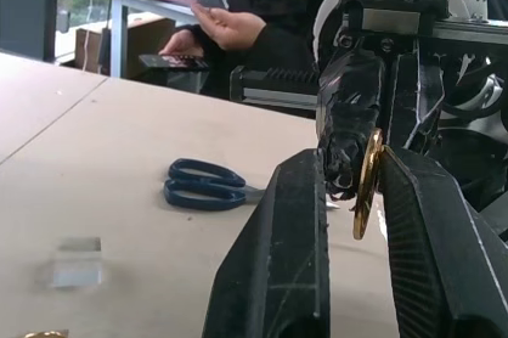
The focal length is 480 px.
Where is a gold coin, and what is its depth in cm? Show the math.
Location: (367, 189)
Endpoints: (358, 240), (377, 130)
Span in the image = sqrt((377 - 358)^2 + (240 - 130)^2) = 112 px
Physical span: about 2.5 cm
Distance from the camera = focal length * physical span / span in the image = 480 * 2.5 / 112 = 10.7 cm
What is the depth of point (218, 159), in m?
0.521
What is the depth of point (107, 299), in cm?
30.7
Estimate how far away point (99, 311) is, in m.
0.297
